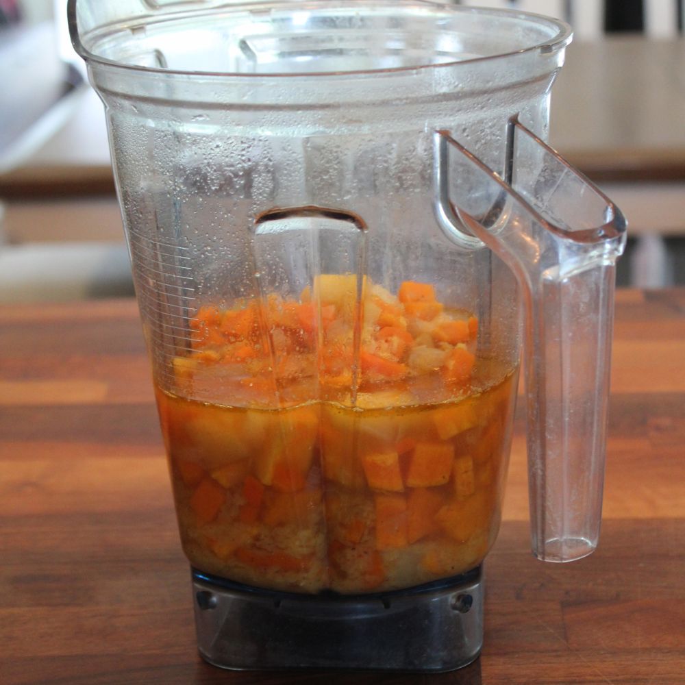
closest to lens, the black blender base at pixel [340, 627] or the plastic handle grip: plastic handle grip
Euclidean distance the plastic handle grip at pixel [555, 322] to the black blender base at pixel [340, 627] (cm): 15.8
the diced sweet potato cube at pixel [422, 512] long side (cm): 2.1
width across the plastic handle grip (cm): 3.0
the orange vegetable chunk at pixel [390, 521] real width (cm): 1.1
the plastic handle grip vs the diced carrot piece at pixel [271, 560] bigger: plastic handle grip
